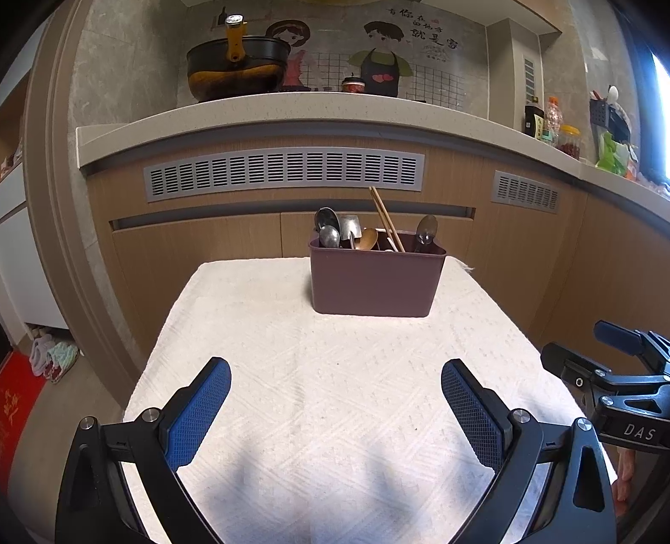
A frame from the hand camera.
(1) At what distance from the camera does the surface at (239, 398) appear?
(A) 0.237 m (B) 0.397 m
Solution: A
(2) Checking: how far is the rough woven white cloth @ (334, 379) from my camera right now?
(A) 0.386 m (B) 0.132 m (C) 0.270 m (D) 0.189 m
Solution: C
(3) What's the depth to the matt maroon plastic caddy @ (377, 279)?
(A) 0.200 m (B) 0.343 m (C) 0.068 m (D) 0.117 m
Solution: B
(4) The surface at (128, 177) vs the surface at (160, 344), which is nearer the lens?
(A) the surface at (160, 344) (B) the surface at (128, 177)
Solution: A
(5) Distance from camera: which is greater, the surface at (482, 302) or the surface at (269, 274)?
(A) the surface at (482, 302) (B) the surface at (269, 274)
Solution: B
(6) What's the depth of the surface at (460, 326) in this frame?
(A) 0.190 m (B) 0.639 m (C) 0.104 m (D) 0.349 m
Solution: D
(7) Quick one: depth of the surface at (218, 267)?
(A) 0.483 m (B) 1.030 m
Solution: A
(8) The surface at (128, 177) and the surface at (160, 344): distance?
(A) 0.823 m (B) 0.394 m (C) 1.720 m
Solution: B
